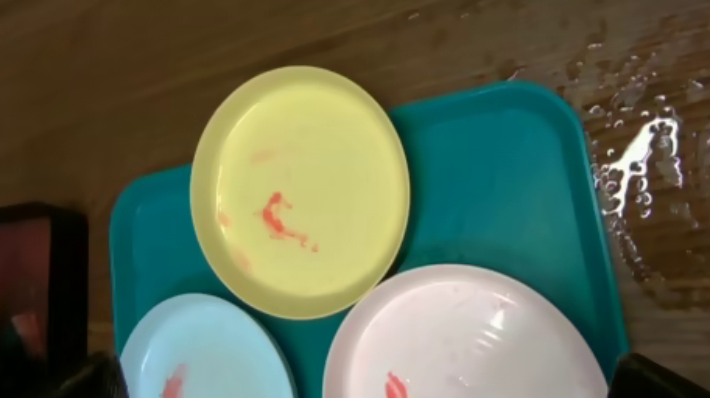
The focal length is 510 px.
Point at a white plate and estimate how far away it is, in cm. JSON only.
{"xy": [453, 336], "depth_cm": 33.6}
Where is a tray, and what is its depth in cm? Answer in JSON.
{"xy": [505, 213], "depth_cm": 33.7}
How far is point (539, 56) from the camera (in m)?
0.342
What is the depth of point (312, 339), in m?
0.384
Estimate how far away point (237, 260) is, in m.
0.408
